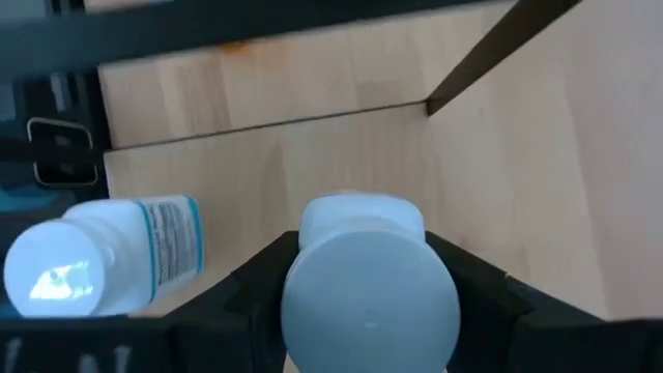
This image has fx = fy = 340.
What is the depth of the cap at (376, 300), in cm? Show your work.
Physical size ≈ 3.7 cm
Endpoints: (282, 302), (458, 300)
Apparent size = √((458 - 282)² + (302 - 300)²) = 176 px
Depth = focal length × physical size / apparent size = 340 × 3.7 / 176 = 7.1 cm
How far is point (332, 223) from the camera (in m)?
0.086
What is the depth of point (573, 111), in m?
0.228
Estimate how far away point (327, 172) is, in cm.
19.7
